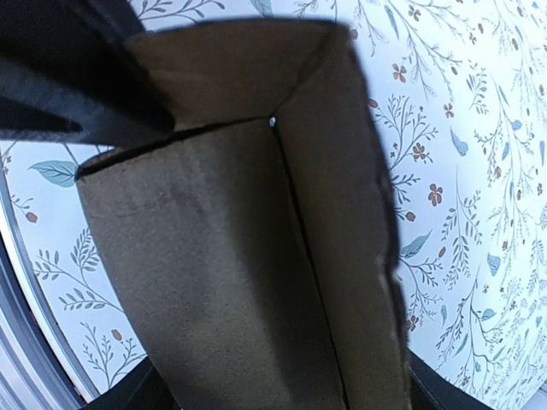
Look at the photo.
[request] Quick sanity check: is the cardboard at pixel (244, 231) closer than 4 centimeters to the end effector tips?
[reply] nope
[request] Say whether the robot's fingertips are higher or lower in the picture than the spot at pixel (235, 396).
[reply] higher
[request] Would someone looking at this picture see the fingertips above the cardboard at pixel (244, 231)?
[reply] nope
